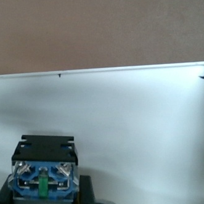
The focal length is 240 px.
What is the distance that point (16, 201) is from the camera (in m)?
0.128

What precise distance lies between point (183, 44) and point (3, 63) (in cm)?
27.5

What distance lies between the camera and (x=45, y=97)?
0.534ft

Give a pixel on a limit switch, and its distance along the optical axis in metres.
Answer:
(43,190), 0.130 metres

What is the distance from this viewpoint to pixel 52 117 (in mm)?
167

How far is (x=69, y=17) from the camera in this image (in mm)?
357

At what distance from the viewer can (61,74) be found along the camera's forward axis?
0.519 ft

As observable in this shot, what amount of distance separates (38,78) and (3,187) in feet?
0.239

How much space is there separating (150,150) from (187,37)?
0.238 m

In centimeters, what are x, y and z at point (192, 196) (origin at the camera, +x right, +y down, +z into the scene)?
(6.4, 6.8, 18.2)

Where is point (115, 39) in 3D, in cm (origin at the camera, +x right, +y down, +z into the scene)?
(1.8, -9.4, 36.1)

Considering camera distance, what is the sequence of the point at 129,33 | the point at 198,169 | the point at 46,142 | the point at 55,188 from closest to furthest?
the point at 55,188 → the point at 46,142 → the point at 198,169 → the point at 129,33

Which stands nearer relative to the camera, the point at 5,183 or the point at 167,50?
the point at 5,183

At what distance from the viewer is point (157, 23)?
0.356m

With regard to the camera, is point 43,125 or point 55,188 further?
point 43,125

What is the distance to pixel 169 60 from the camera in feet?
1.198

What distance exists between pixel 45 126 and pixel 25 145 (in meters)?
0.024

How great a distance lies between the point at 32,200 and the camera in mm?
129
